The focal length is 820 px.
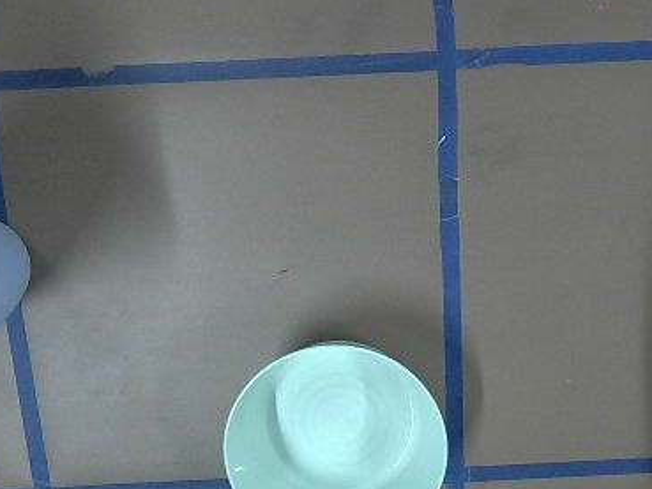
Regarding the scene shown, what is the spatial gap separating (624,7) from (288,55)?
0.18 meters

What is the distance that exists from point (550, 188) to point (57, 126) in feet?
0.87

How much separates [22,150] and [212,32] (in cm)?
12.1

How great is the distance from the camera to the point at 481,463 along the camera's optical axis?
1.552ft

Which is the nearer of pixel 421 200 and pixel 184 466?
pixel 421 200

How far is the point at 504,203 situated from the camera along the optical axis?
445mm

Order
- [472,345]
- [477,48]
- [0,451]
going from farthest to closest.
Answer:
[0,451], [472,345], [477,48]

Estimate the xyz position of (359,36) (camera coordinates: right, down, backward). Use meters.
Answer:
(0.018, -0.108, -0.436)

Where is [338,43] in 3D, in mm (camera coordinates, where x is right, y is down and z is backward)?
(7, -105, -437)

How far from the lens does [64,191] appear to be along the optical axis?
46.1 cm

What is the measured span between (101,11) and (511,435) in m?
0.32

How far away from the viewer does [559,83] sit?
1.418 feet

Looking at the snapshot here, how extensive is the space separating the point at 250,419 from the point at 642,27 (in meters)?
0.30

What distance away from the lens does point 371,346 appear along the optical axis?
45.5cm

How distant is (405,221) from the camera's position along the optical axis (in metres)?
0.45

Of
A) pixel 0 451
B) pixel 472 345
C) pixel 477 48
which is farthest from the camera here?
pixel 0 451

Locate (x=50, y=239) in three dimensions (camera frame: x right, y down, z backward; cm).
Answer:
(-15.0, -0.2, -46.6)

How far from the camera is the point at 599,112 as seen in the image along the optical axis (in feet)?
1.42

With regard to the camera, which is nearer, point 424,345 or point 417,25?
point 417,25

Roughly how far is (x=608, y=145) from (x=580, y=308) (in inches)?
3.60

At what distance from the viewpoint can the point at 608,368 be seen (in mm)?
458

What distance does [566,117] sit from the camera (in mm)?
435
